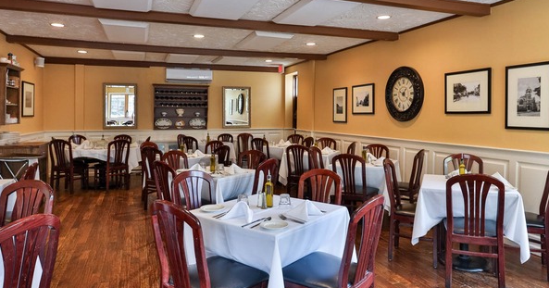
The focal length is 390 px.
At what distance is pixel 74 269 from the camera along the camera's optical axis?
3558 millimetres

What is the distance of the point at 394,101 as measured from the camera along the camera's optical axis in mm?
6022

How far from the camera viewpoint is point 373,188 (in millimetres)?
4754

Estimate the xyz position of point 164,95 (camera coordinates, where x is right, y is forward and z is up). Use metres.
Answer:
(-2.68, 9.46, 1.18)

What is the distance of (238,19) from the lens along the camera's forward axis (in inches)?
200

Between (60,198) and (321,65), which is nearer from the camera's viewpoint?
(60,198)

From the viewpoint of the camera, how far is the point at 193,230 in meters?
1.92

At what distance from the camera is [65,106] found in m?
8.79

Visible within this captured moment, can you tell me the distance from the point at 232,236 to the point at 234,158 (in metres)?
6.53

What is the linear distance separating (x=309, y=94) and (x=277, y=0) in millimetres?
4712

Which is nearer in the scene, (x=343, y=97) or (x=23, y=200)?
(x=23, y=200)

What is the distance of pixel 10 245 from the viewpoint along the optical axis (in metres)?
1.60

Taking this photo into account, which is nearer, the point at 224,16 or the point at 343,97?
the point at 224,16

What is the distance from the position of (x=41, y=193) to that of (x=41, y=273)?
654mm

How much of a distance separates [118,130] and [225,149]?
398 centimetres

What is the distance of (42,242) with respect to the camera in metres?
1.79

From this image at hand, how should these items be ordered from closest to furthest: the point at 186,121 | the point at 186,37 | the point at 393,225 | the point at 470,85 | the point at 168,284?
the point at 168,284 < the point at 393,225 < the point at 470,85 < the point at 186,37 < the point at 186,121

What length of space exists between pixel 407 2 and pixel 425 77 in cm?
164

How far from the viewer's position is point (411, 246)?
4.14 m

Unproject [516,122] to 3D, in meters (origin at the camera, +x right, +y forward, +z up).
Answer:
(2.63, 4.11, 0.23)

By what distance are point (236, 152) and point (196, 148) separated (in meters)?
1.44

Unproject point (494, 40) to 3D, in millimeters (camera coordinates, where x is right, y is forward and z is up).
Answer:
(2556, 4330, 1203)

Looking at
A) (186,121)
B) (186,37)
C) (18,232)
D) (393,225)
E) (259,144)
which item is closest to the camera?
(18,232)
